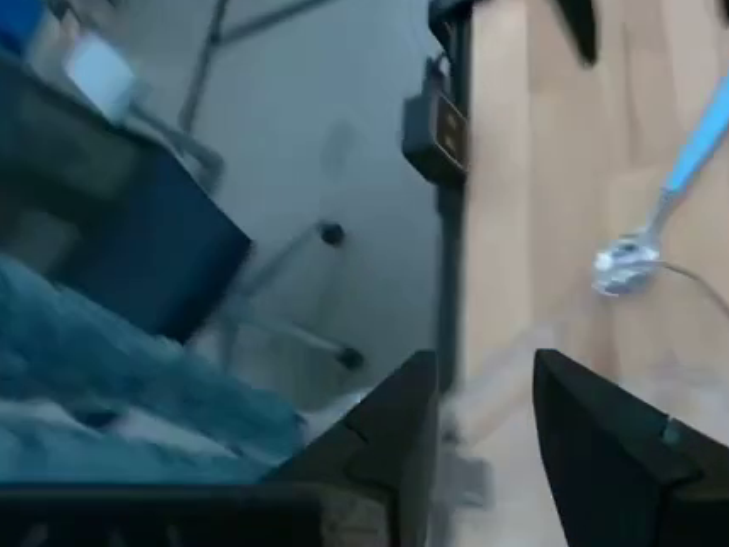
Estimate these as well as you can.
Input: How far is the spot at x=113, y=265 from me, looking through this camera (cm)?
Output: Looks like 126.0 cm.
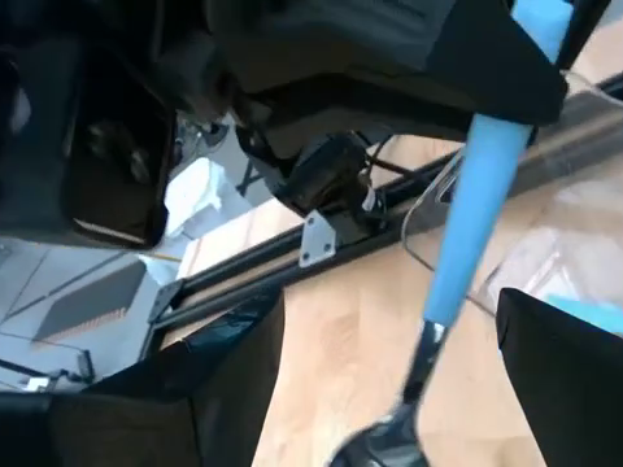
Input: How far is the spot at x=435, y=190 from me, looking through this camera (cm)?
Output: Looks like 29.8 cm.
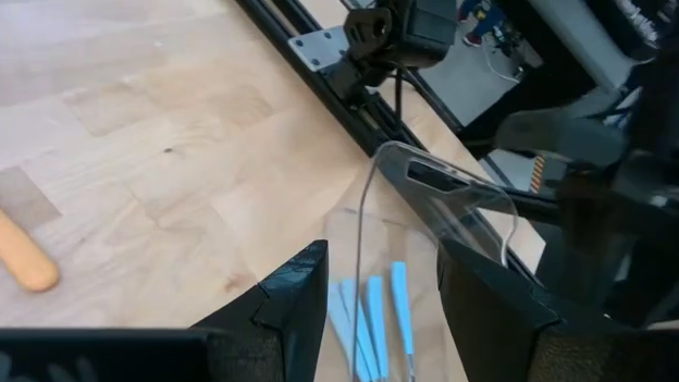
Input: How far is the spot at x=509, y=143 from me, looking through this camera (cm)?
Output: Looks like 17.3 cm.
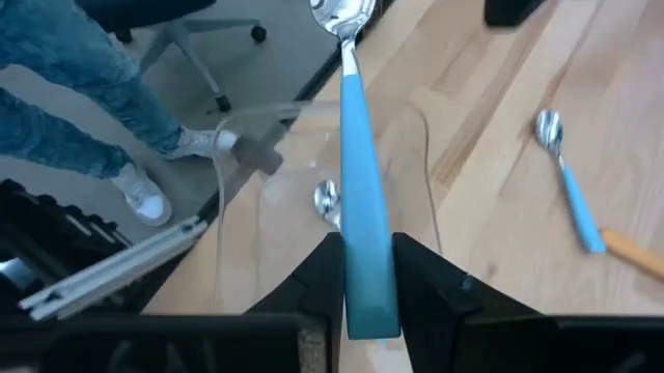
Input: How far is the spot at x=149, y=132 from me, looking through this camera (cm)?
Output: Looks like 111.0 cm.
